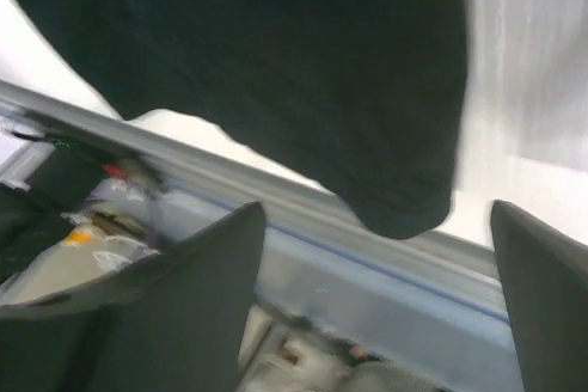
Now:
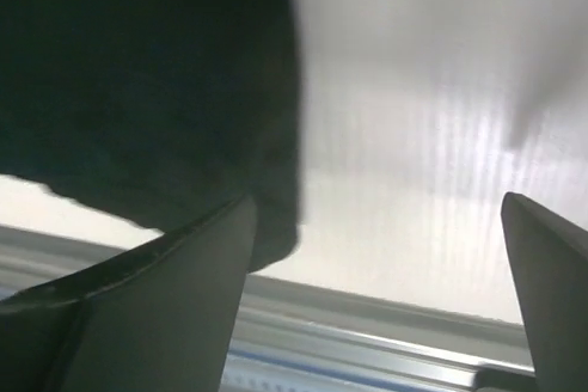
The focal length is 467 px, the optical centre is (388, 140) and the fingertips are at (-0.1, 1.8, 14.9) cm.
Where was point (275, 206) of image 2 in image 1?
[430, 186]
